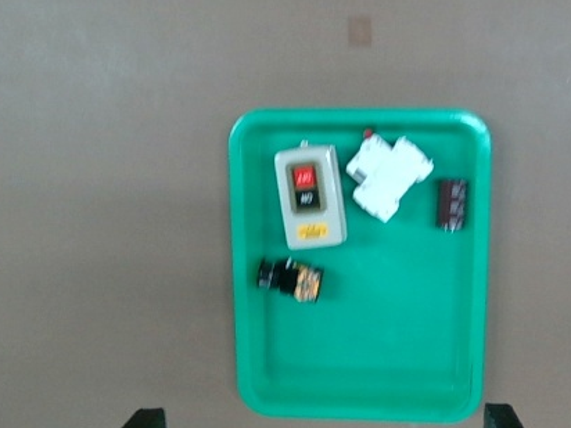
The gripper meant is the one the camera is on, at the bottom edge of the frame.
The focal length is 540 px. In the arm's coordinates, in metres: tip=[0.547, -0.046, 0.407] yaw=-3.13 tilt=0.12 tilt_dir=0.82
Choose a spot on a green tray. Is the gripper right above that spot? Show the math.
Green tray: pixel (387, 346)
Spot straight below the gripper: (382, 210)
Error right in the picture: about 0.001 m
Error up in the picture: about -0.159 m
Picture right, in the arm's axes = (cos(yaw), sin(yaw)) = (cos(-3.13), sin(-3.13)) = (-1.000, -0.012)
Picture up, in the arm's axes = (-sin(yaw), cos(yaw)) = (0.012, -1.000)
Move = error right * picture right + error up * picture up = 0.001 * (-1.000, -0.012) + (-0.159) * (0.012, -1.000) = (-0.003, 0.159) m
Goal = tip + move = (0.547, -0.046) + (-0.003, 0.159) = (0.544, 0.113) m
Length of the move = sqrt((-0.003)^2 + 0.159^2) = 0.159 m
Lined up (within 0.02 m)? 0.159 >= 0.02, so no
